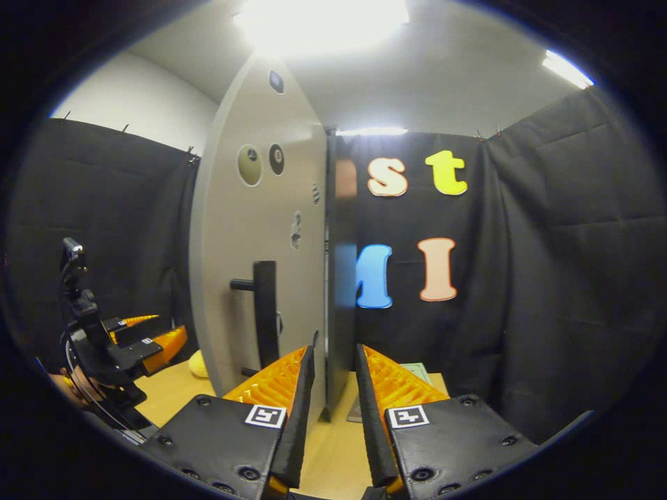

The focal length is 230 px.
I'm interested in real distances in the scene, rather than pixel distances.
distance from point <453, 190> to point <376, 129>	0.600 metres.
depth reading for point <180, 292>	0.933 metres.
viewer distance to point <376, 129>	1.095 metres.
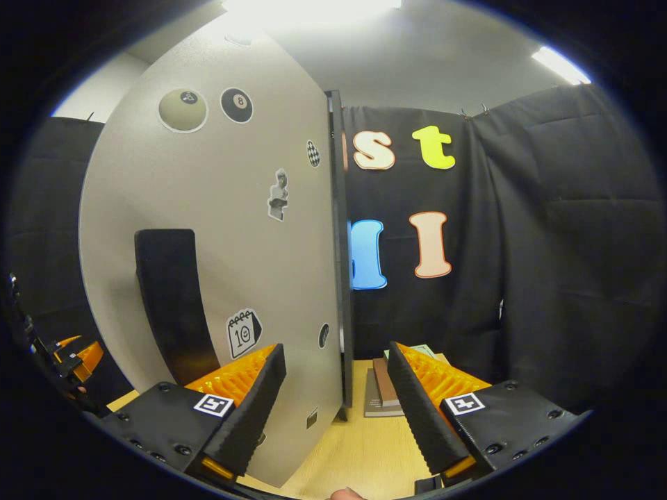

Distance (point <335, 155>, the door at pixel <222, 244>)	0.302 metres.
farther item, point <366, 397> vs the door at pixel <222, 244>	Point <366, 397>.
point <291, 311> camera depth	0.250 metres.
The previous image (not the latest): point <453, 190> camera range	0.913 metres.
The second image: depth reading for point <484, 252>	0.808 metres.
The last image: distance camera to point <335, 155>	0.373 metres.
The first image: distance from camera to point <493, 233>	0.798 metres.
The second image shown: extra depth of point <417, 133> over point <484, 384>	0.830 metres.
